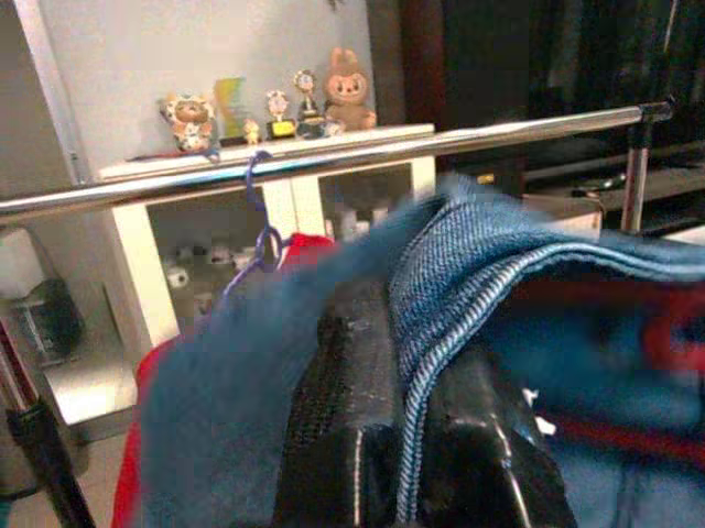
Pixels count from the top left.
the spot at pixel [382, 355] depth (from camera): 64 millimeters
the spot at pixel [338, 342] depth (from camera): 67 millimeters
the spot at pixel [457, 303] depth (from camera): 70 millimeters
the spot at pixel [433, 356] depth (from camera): 67 millimeters
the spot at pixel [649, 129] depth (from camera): 722 millimeters
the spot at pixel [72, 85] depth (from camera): 1017 millimeters
